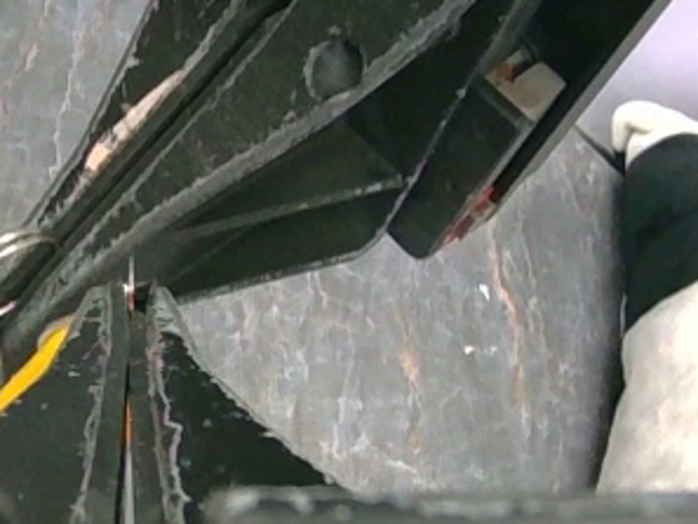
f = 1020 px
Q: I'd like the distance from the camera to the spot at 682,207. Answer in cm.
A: 75.1 centimetres
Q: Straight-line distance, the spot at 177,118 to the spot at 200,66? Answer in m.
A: 0.009 metres
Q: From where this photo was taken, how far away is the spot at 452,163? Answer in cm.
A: 18.3 centimetres
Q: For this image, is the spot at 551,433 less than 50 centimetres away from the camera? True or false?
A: false
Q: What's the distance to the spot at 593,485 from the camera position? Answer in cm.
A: 72.4 centimetres
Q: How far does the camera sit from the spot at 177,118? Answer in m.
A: 0.157 metres
